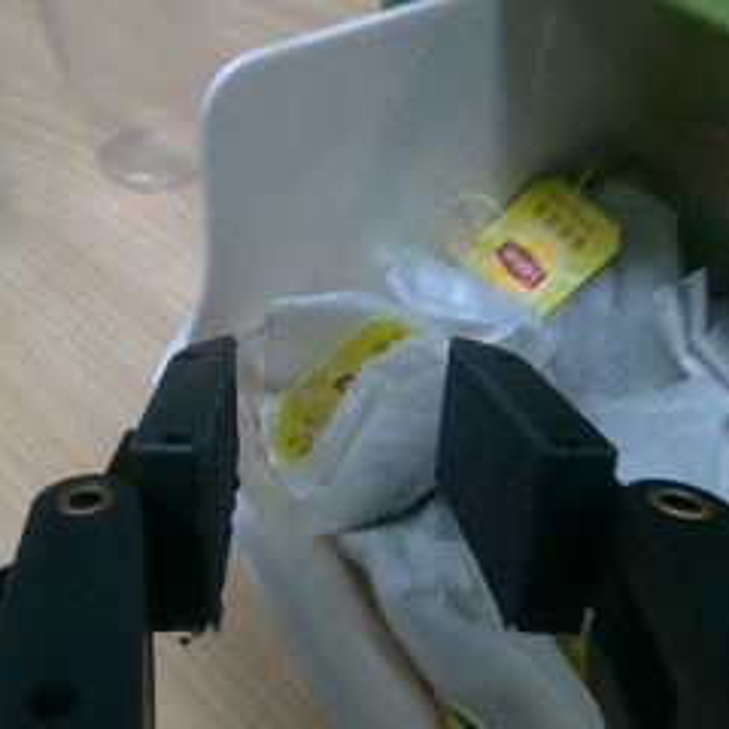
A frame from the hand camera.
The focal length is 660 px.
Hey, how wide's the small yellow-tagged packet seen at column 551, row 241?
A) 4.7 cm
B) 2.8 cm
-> B)
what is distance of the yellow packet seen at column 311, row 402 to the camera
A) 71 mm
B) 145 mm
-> B)
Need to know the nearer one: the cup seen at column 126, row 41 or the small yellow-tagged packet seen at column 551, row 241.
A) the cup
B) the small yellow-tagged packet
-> B)
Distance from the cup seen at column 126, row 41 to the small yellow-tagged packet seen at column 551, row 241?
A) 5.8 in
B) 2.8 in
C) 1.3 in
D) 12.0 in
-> A)
